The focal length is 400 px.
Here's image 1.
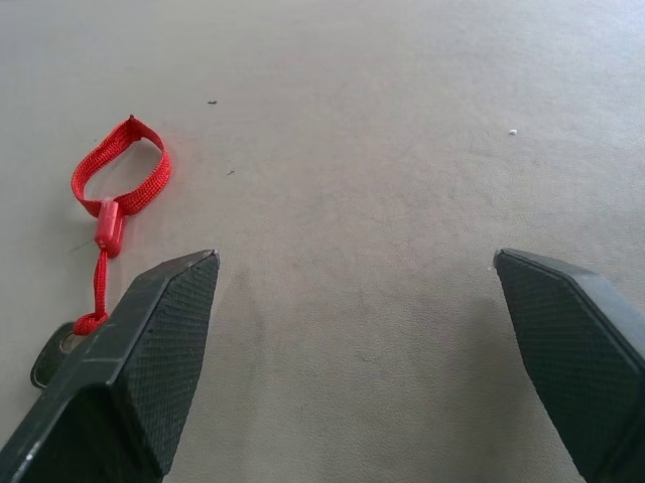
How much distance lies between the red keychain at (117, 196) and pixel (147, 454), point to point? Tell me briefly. That's roughly 10.2 centimeters.
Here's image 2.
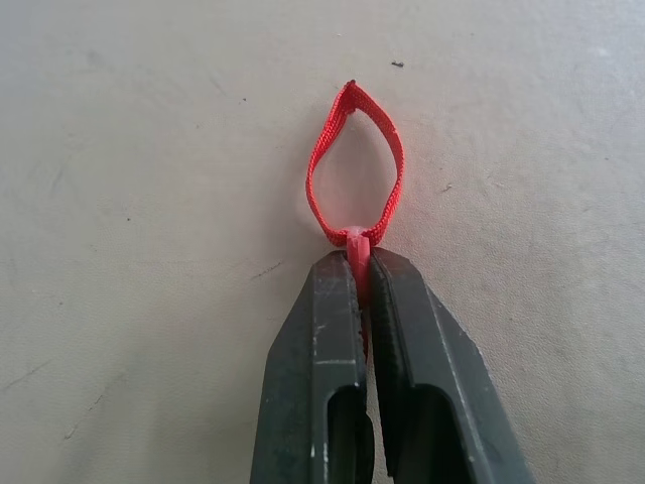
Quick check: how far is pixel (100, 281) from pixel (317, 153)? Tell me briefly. Roughly 6.8 centimeters in a straight line.
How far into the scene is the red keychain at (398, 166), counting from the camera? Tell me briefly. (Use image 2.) The depth is 10.8 centimeters.
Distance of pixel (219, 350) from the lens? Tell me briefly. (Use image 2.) Maybe 9.7 centimeters.
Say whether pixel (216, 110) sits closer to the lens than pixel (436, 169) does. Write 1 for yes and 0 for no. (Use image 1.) 0
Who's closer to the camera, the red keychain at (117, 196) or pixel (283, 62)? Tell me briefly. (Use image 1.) The red keychain at (117, 196) is in front.
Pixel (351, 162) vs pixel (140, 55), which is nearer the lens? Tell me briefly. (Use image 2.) Pixel (351, 162).
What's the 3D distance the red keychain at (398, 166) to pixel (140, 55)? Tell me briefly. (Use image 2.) I get 9.9 centimeters.
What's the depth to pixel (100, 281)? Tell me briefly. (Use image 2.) Approximately 10.6 centimeters.
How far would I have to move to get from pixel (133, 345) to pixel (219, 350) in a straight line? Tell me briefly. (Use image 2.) 2.2 centimeters or so.
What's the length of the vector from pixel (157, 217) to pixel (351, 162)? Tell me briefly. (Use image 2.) 5.7 centimeters or so.
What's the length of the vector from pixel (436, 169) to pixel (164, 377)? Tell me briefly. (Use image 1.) About 10.4 centimeters apart.
